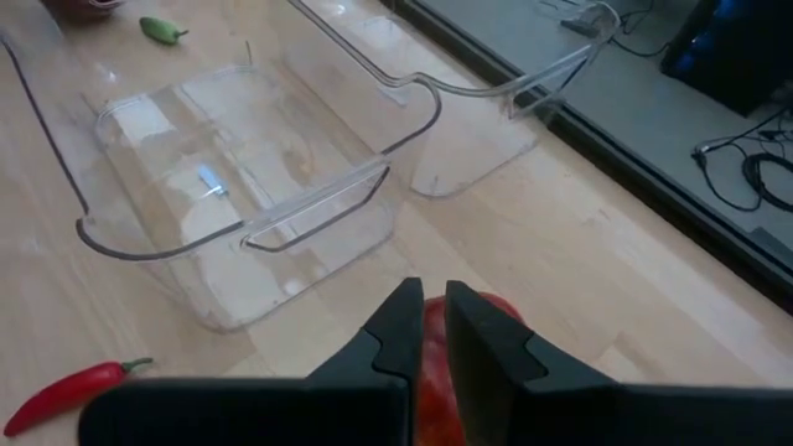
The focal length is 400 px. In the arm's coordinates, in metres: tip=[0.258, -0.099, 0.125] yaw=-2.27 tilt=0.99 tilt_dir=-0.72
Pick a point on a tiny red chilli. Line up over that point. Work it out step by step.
Tiny red chilli: at (70, 392)
Going straight down, the gripper lands at: (407, 407)
Offset right in the picture ≈ -0.170 m
Offset up in the picture ≈ 0.000 m
Picture right, in the arm's axes = (cos(yaw), sin(yaw)) = (cos(-2.27), sin(-2.27)) = (-0.644, -0.765)
Picture up, in the arm's axes = (-sin(yaw), cos(yaw)) = (0.765, -0.644)
Move = offset right · picture right + offset up · picture up = -0.170 · (-0.644, -0.765) + 0.000 · (0.765, -0.644) = (0.109, 0.130) m
New position = tip + move = (0.258, -0.099) + (0.109, 0.130) = (0.367, 0.031) m
Distance to move = √(0.109² + 0.130²) = 0.170 m
Lined up before moving (within 0.02 m)? 0.170 ≥ 0.02, so no
